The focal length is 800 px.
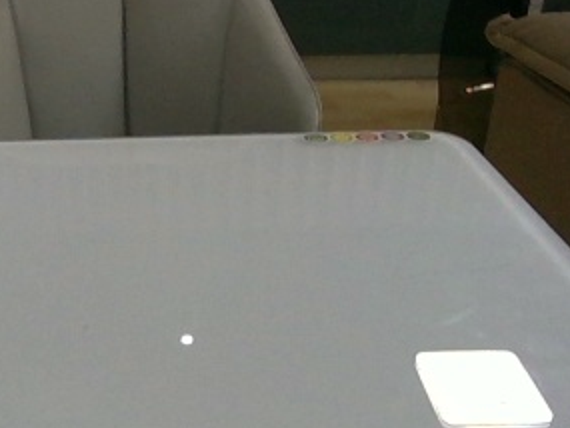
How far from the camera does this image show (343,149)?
881 mm

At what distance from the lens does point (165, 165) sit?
821 millimetres

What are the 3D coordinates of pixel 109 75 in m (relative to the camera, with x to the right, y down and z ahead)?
(-0.222, -0.176, 0.995)

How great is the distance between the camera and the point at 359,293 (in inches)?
24.73

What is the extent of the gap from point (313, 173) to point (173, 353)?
331mm

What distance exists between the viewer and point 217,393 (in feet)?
1.663

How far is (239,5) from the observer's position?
999mm

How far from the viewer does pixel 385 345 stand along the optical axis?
0.571 meters

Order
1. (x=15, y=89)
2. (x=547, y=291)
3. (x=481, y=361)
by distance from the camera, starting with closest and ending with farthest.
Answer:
(x=481, y=361) < (x=547, y=291) < (x=15, y=89)

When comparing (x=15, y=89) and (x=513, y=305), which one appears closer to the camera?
(x=513, y=305)

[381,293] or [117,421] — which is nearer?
[117,421]

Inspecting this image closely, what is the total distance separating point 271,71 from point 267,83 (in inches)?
0.58

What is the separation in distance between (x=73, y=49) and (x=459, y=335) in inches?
24.46

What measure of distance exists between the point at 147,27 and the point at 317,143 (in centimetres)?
28.0

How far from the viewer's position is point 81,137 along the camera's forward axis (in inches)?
39.36

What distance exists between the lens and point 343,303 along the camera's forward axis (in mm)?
615

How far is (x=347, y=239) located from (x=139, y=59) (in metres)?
0.431

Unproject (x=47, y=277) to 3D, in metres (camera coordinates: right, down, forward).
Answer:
(-0.189, 0.050, 0.615)

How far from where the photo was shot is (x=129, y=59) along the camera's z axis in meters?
0.997

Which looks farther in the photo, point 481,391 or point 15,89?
point 15,89

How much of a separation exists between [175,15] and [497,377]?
633 millimetres

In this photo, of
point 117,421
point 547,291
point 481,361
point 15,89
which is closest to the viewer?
point 117,421

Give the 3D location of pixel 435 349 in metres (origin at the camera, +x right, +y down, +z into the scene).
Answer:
(0.101, 0.094, 0.571)
